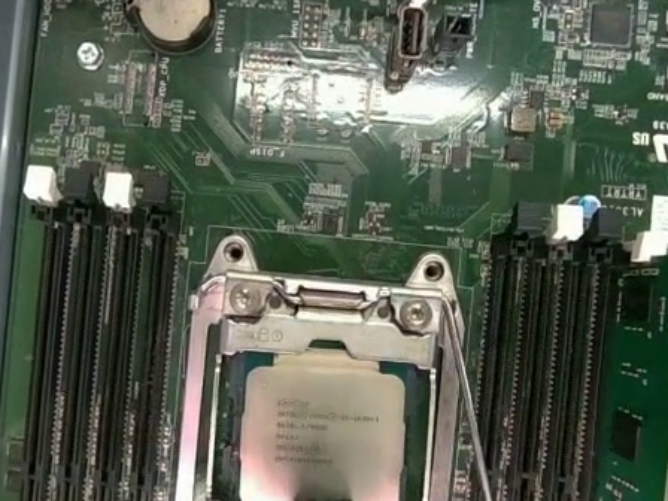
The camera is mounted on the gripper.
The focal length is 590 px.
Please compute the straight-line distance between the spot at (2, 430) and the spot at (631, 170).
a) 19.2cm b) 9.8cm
a) 19.2cm
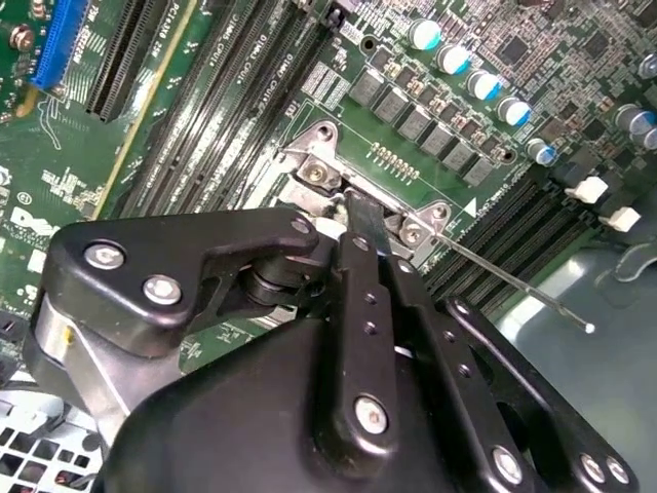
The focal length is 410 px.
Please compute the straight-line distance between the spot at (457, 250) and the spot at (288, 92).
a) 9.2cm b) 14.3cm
a) 9.2cm
